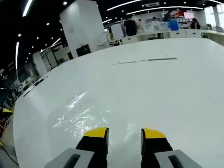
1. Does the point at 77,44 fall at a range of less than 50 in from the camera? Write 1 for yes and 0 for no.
0
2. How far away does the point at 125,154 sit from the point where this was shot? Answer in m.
Approximately 0.110 m
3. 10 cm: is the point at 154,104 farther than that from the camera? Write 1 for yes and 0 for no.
1
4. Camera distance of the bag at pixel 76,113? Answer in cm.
Approximately 23.0 cm
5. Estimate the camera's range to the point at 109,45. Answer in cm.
Approximately 279.7 cm
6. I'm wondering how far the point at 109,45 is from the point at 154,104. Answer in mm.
Approximately 2904 mm
